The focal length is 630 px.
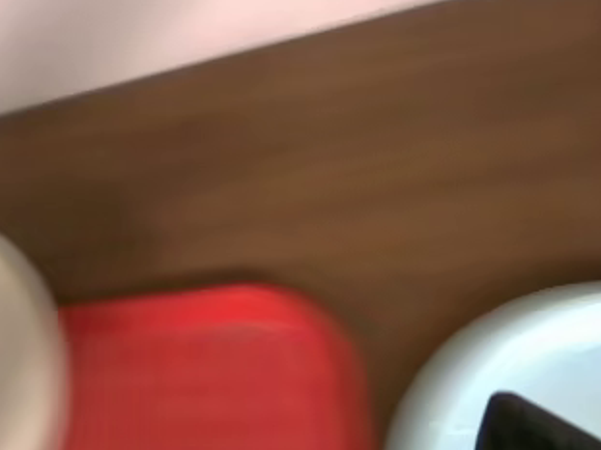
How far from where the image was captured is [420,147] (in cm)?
32.9

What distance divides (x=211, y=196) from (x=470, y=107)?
0.14 m

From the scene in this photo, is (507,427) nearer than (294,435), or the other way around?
(507,427)

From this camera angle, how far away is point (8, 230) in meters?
0.36

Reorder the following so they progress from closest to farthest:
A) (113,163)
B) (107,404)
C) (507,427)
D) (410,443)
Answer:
1. (507,427)
2. (410,443)
3. (107,404)
4. (113,163)

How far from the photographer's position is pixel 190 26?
0.34 metres

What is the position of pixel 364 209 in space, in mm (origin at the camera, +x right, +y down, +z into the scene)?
(30, -8, 325)

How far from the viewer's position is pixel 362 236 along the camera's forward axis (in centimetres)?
32.0

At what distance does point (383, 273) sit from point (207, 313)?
3.46 inches

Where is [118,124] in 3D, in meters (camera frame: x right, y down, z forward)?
(-0.112, -0.062, 0.372)

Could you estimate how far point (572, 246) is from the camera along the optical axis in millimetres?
301

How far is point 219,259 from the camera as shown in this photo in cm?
33.1

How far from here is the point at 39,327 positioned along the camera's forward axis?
316 millimetres

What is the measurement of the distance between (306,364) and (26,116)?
0.24 m

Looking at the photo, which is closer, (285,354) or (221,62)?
(285,354)

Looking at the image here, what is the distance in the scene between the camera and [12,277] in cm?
32.3

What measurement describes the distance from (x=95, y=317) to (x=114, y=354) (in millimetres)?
22

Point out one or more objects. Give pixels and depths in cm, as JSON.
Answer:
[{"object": "tray", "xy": [211, 398], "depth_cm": 30.7}]
